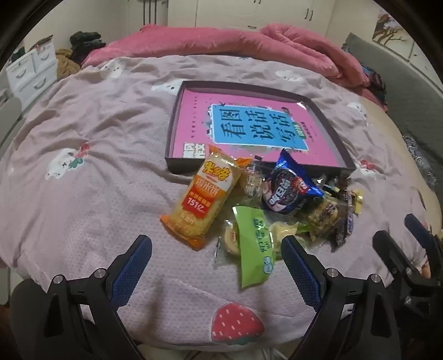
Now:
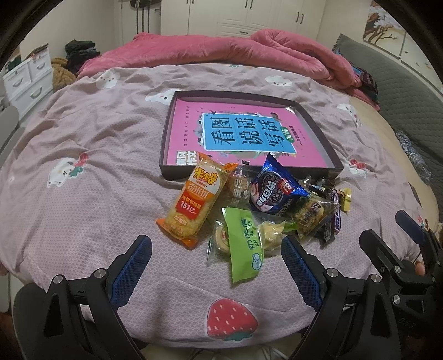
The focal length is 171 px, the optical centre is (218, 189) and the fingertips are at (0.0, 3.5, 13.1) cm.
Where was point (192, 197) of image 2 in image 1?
[201, 193]
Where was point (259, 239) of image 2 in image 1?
[271, 241]
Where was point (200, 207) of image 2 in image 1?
[209, 205]
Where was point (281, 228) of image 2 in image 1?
[294, 229]
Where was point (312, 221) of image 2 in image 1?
[326, 223]
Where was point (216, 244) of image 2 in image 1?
[225, 245]
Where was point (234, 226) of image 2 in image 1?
[245, 226]
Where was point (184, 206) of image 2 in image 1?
[191, 203]
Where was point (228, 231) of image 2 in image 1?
[239, 231]
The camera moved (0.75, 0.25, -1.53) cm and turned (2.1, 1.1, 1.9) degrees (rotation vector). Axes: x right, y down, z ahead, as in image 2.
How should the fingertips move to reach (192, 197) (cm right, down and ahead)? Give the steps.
In image 1: (201, 193)
Lens distortion: small
With the camera's turn undone = (201, 193) rotated by (-2.1, -1.1, -1.9) degrees = (198, 200)
Shift in x = 198 - 192 = 6 px, too small to triangulate
Estimated depth ~ 17.4 cm
Right of the camera = (x - centre x) * depth / focal length = (192 - 218) * 17.4 / 171 = -2.6 cm
Down from the camera = (y - centre y) * depth / focal length = (197 - 189) * 17.4 / 171 = 0.8 cm
From the fingertips = (right, down, depth) - fingertips = (-2.6, 0.8, 17.4) - (0.0, 3.5, 13.1) = (-2.6, -2.7, 4.3) cm
If I closed now, would that point be between the fingertips? no
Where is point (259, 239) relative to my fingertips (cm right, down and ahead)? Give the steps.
In image 1: (271, 241)
Lens distortion: too large to triangulate
Estimated depth ~ 18.2 cm
Right of the camera ~ 4.6 cm
Down from the camera ~ 5.6 cm
From the fingertips = (right, down, depth) - fingertips = (4.6, 5.6, 18.2) - (0.0, 3.5, 13.1) = (4.6, 2.1, 5.1) cm
If I closed now, would that point be between the fingertips? no
